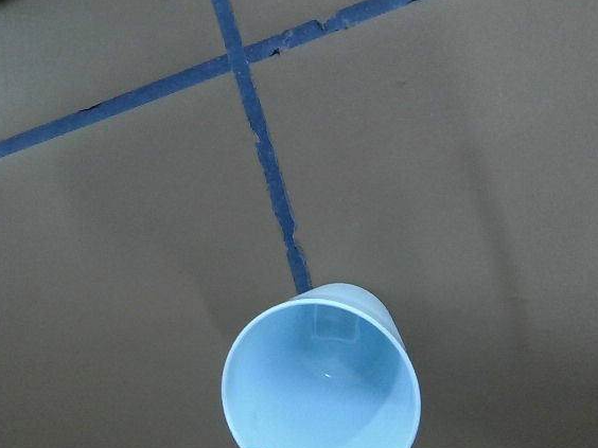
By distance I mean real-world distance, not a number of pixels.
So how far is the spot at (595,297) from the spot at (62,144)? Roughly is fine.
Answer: The distance is about 30 centimetres.
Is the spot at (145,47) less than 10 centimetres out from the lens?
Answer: Nope.
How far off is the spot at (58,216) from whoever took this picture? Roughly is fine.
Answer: Looks like 30 centimetres.
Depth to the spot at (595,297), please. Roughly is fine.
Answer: The camera is 24 centimetres from the spot at (595,297).
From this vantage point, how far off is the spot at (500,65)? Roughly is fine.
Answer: I'd estimate 24 centimetres.
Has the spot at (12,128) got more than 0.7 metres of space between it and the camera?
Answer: Nope.
